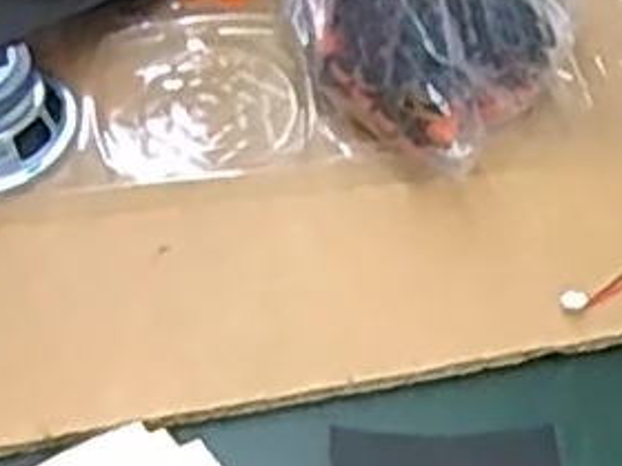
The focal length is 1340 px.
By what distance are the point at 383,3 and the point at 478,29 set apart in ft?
0.127

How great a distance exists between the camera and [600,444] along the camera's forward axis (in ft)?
1.405

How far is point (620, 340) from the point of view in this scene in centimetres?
45.2

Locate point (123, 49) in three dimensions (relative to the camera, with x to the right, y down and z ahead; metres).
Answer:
(-0.075, -0.073, 0.535)

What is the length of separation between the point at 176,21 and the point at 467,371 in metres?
0.199

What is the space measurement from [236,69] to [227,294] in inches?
4.84

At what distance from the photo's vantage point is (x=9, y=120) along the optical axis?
0.491m

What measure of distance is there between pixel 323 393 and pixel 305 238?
62 millimetres

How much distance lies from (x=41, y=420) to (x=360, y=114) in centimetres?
16.3

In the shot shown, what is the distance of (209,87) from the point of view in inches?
21.35

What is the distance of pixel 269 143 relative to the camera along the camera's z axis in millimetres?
513

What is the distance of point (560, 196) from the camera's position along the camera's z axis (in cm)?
48.5

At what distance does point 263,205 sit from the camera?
1.587 feet

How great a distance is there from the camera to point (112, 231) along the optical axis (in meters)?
0.479

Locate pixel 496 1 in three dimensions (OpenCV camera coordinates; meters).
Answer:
(0.071, -0.089, 0.516)

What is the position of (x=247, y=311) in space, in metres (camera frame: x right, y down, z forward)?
(-0.021, 0.027, 0.454)

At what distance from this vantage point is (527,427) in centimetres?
43.2
